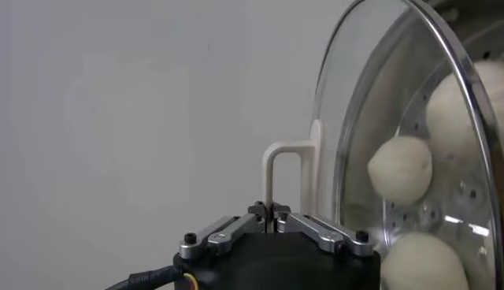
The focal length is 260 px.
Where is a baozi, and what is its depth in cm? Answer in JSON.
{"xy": [401, 169], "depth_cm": 26.9}
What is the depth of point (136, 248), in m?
0.59
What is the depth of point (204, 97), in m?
0.54
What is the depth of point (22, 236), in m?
0.58
